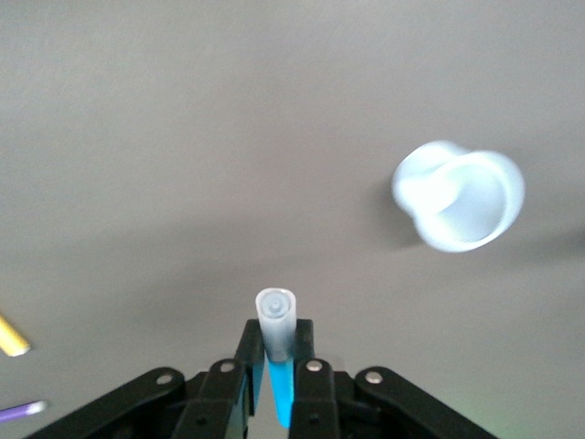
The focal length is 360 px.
Prompt: distance from camera to the spot at (x=475, y=345)?
Response: I'd estimate 49.1 centimetres.

Prompt: Guess how far the spot at (x=200, y=63) is from the lens.
Response: About 36.3 centimetres.

Prompt: Estimate the true distance between the spot at (x=200, y=63) and the blue marker near (x=277, y=320).
Response: Around 31.7 centimetres.

Prompt: What's the 3D distance the blue cup near (x=462, y=197) to the spot at (x=125, y=397)?
Response: 38.4 centimetres

Prompt: How far would I have to move to get from the spot at (x=569, y=280) to the spot at (x=475, y=345) in a straight line?
Response: Roughly 14.8 centimetres.

